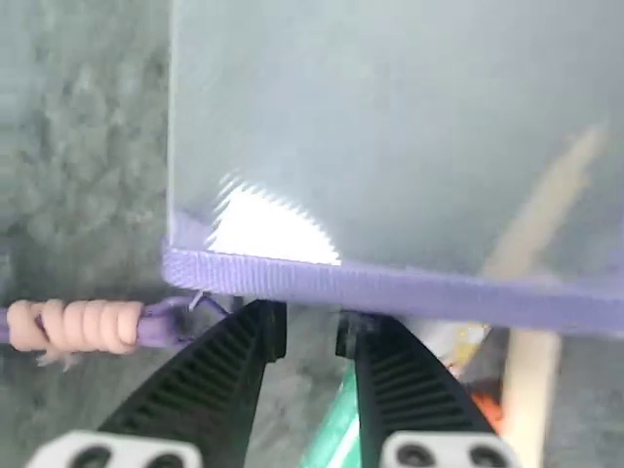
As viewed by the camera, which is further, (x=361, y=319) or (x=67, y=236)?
(x=67, y=236)

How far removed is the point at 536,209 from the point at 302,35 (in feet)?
0.280

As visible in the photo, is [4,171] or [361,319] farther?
[4,171]

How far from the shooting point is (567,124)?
12.6 cm

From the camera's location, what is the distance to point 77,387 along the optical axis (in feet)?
0.488

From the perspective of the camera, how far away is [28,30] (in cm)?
13.7

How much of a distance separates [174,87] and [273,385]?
0.099 metres

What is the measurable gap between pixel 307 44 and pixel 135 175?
67 mm

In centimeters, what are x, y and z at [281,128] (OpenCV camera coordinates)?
(-1.2, -3.2, 13.3)

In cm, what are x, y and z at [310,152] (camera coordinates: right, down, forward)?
(-0.3, -2.5, 13.3)

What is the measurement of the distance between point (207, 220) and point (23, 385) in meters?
0.088

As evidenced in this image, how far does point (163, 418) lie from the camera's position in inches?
3.23

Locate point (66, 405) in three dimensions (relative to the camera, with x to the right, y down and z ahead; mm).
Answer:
(-87, 58, 150)

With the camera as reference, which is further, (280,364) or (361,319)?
(280,364)

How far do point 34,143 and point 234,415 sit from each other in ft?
0.367

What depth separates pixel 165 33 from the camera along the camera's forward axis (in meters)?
0.133

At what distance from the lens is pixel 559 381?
0.134m

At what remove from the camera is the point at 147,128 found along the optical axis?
0.137m

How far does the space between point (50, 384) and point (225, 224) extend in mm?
83

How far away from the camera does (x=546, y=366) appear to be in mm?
130

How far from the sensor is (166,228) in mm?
140
